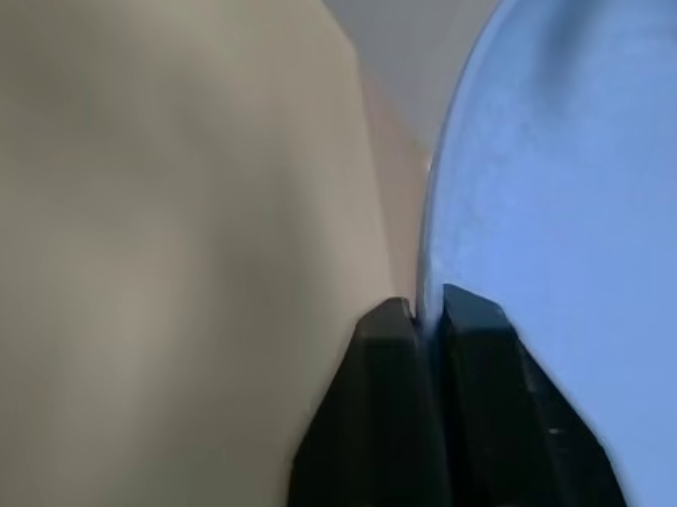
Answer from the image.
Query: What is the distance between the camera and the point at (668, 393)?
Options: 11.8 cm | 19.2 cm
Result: 11.8 cm
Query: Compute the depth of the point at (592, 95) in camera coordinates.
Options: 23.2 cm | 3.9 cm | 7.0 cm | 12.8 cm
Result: 12.8 cm
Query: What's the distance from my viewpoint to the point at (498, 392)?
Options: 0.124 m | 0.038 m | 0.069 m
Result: 0.069 m
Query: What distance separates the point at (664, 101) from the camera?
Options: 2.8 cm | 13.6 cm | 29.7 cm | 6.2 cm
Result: 13.6 cm
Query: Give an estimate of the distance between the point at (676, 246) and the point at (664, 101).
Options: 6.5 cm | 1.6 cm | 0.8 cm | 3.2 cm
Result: 3.2 cm
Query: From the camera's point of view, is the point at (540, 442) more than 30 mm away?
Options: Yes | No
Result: Yes
